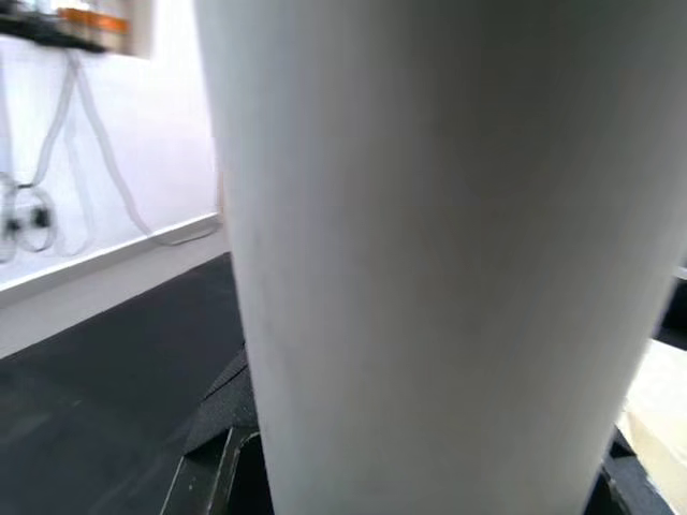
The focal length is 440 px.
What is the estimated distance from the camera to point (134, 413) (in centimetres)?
29.5

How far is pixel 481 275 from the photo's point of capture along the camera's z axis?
4.4cm

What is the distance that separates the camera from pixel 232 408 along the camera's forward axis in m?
0.070

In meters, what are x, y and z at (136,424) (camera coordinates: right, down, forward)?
(-0.140, 0.112, 0.288)

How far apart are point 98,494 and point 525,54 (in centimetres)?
29.7

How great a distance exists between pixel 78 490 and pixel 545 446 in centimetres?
27.6

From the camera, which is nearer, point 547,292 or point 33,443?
point 547,292

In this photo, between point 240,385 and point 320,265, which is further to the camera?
point 240,385

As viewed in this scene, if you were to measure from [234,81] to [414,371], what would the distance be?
0.123ft

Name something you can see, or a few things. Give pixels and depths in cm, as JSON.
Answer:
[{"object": "white leg", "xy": [428, 215], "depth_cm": 4.2}]

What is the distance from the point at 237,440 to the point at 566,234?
2.07 inches

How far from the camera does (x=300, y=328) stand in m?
0.053

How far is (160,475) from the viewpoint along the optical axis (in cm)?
25.9

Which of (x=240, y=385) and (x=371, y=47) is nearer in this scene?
(x=371, y=47)

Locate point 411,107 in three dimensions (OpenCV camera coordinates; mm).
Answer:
(6, -13, 39)

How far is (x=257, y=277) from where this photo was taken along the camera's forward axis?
0.180 ft

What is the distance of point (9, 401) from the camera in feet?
0.928

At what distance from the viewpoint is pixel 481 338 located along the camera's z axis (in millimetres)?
46
